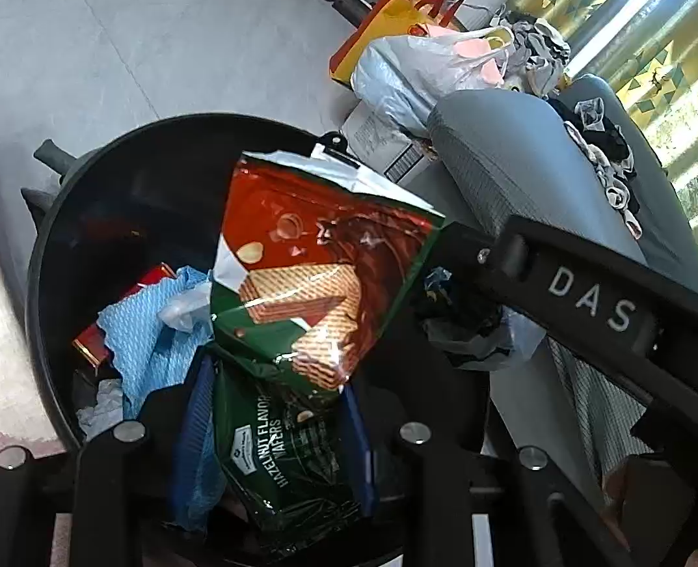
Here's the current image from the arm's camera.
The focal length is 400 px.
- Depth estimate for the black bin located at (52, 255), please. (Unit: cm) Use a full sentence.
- From the lens, the black bin located at (52, 255) is about 10.9 centimeters away.
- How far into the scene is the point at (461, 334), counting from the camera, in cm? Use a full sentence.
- The distance from the camera to the point at (461, 334) is 15.4 centimeters.
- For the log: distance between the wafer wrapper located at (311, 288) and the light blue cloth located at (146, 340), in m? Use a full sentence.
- The real-world distance between the wafer wrapper located at (311, 288) and the light blue cloth located at (146, 340) is approximately 0.152 meters.
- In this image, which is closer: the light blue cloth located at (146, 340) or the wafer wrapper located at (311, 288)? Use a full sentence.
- Comparing the light blue cloth located at (146, 340) and the wafer wrapper located at (311, 288), the smaller distance from the camera belongs to the wafer wrapper.
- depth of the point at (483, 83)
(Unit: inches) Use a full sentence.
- The range from the camera to the point at (483, 83) is 29.6 inches.
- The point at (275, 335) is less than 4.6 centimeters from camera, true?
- no
